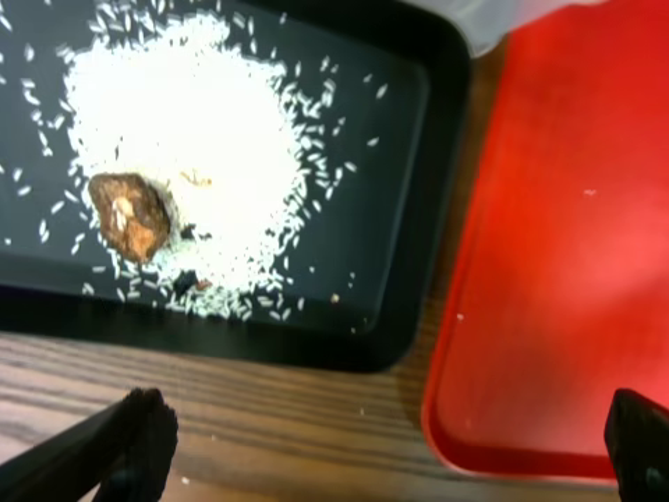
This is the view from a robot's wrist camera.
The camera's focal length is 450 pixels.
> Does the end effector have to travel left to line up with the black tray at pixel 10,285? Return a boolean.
True
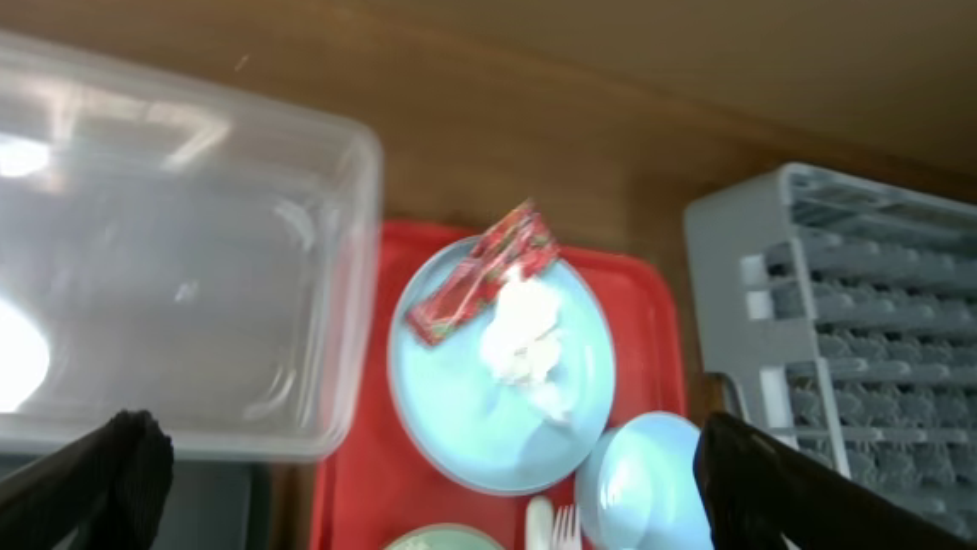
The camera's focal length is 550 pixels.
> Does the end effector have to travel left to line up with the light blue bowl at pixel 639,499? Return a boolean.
False
